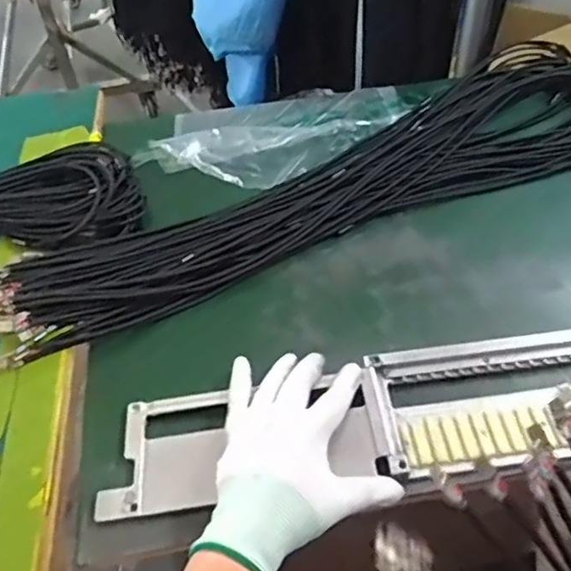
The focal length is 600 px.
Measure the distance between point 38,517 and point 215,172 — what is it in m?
0.358

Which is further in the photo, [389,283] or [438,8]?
[438,8]

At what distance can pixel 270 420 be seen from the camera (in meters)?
0.452

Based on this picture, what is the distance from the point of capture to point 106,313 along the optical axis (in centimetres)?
54.7

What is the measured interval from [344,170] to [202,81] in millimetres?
926

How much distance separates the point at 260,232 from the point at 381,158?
0.167 metres

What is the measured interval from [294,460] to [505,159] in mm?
421

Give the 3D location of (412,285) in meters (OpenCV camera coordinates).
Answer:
(0.121, -0.001, 0.573)

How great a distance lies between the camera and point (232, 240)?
600mm

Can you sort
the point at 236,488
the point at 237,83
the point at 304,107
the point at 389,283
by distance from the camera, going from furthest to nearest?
1. the point at 237,83
2. the point at 304,107
3. the point at 389,283
4. the point at 236,488

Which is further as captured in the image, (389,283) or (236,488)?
(389,283)

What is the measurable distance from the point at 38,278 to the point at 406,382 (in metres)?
0.337

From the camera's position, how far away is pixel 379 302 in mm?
569

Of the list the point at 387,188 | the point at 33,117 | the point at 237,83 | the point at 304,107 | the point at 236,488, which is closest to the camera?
the point at 236,488

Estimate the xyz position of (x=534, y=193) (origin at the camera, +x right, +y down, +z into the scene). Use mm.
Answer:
(267, -100, 638)

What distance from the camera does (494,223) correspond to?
624 mm

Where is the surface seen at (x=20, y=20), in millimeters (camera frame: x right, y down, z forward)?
(-940, -941, 2060)

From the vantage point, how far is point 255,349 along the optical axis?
54.2 cm

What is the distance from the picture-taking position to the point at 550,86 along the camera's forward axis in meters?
0.714

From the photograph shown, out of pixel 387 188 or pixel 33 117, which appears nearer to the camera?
pixel 387 188

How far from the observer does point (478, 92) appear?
2.459 ft

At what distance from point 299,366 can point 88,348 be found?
18.4 cm

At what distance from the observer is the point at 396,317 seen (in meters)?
0.561
